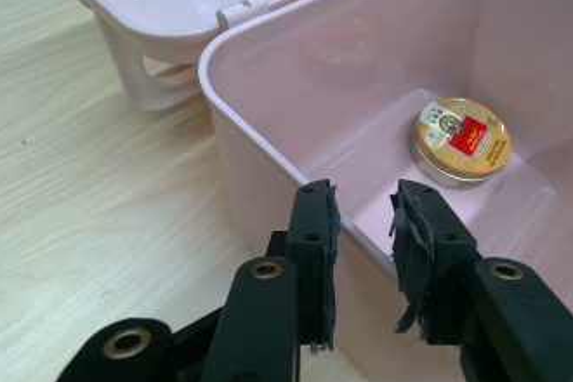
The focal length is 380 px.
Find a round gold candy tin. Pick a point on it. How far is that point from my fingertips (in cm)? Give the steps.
Where the fingertips would meet: pixel (365, 219), depth ~ 11.4 cm
Round gold candy tin: pixel (459, 139), depth ~ 26.4 cm
Ahead = object depth - fingertip depth = 26.4 - 11.4 = 15.0 cm
Right of the fingertips ~ 7.9 cm
Down from the fingertips ~ -4.6 cm
Straight-line distance = sqrt(ahead**2 + right**2 + down**2) = sqrt(15.0**2 + 7.9**2 + (-4.6)**2) = 17.6 cm
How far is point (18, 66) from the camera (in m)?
0.274
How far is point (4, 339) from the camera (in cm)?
18.9
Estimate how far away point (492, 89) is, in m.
0.281
